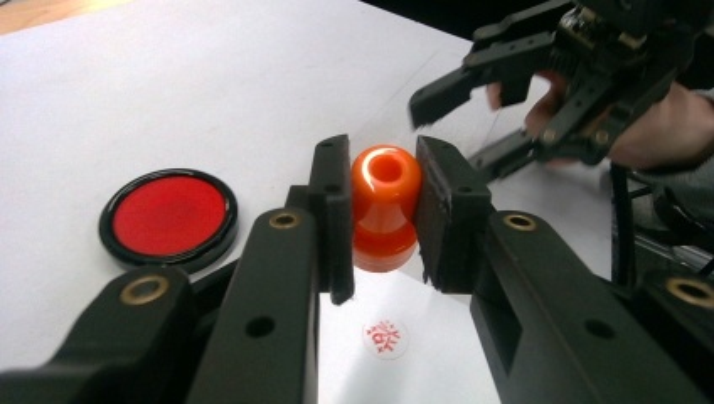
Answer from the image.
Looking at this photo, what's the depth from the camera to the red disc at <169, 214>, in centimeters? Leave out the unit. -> 19.4
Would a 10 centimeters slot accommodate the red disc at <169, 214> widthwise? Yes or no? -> Yes.
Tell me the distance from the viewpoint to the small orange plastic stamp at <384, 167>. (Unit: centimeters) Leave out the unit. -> 10.3
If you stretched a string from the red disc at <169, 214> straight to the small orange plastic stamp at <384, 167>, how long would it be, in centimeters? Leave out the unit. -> 14.2
